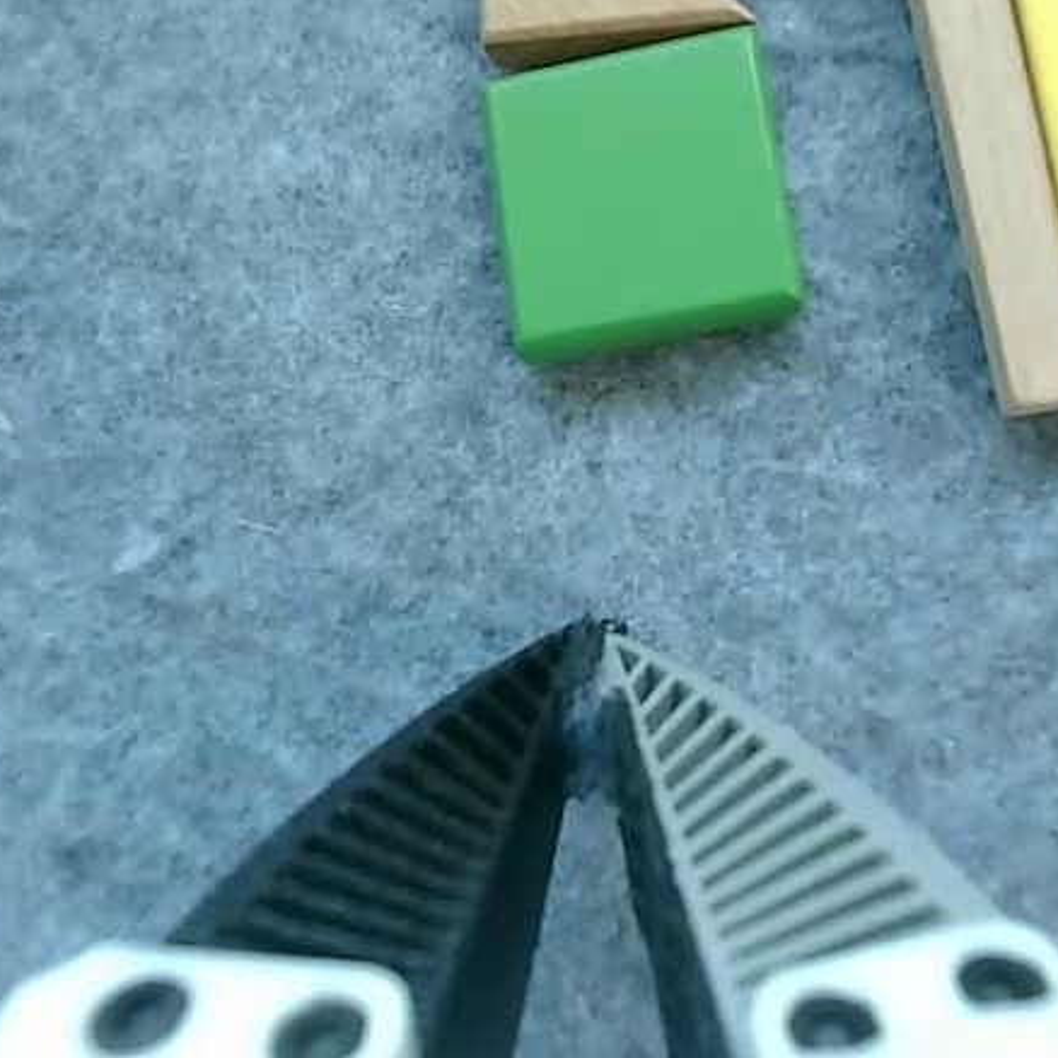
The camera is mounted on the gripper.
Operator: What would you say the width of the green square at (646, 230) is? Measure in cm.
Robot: 3.4 centimeters
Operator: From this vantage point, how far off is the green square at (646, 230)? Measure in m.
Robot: Maybe 0.128 meters.
